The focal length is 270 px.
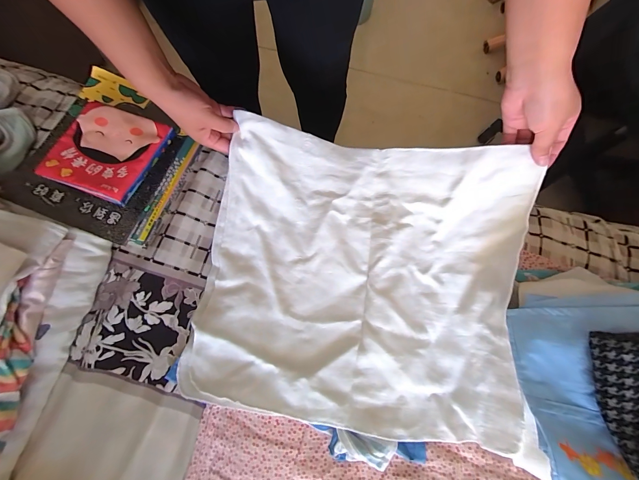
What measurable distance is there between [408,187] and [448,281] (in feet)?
0.50

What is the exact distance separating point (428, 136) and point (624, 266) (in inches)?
34.10

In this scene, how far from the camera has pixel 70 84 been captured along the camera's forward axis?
508mm

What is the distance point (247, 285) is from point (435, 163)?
0.33 metres

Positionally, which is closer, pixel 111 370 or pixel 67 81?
pixel 111 370

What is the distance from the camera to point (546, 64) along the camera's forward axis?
0.908ft

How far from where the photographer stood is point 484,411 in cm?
33.7

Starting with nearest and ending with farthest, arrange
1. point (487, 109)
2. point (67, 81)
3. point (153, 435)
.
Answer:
point (153, 435) → point (67, 81) → point (487, 109)

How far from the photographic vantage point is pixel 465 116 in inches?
44.43

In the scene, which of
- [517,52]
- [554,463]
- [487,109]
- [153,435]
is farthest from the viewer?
[487,109]

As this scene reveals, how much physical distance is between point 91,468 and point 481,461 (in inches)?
19.26

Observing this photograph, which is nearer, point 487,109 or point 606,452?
point 606,452

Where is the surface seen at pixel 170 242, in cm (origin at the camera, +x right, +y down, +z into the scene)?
(-22.4, 0.3, 40.7)

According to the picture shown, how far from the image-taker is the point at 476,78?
115.4cm

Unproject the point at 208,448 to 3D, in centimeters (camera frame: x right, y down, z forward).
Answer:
(-14.4, 26.9, 34.8)

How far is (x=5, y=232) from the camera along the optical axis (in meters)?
0.34

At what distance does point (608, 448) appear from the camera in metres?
0.25

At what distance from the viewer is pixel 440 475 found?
0.34 metres

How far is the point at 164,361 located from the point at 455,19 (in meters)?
1.68

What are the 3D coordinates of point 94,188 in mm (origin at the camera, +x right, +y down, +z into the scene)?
(-304, -69, 365)

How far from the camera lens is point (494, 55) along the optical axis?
1.13 m

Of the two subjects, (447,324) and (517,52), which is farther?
(447,324)

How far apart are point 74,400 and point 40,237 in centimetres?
21.4
